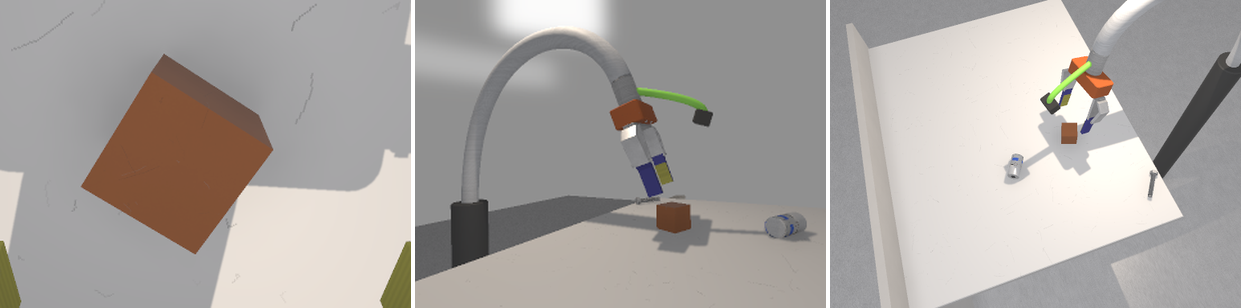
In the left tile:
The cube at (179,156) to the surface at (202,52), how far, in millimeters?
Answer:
51 millimeters
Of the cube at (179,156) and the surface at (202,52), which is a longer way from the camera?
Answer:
The surface at (202,52)
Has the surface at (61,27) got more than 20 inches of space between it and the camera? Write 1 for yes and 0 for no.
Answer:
0
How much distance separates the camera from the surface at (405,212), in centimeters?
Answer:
20.0 centimeters
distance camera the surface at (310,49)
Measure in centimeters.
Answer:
17.9 centimeters
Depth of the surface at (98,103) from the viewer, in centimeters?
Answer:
18.6 centimeters
